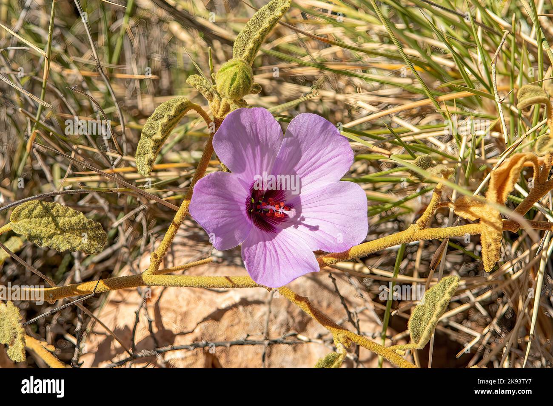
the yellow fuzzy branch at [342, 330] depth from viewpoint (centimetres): 24
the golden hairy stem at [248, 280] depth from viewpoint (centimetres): 24
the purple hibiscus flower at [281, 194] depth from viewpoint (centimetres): 27
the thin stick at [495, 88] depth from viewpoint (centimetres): 28
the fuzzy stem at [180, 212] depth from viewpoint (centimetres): 24
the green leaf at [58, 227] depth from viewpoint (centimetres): 25
